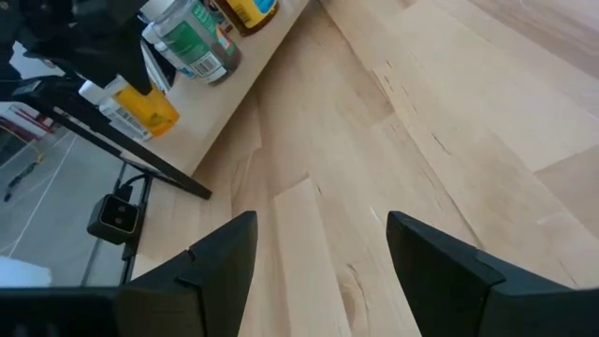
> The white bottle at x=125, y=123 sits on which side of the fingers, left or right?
left
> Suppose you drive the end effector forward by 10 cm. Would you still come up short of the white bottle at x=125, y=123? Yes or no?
yes
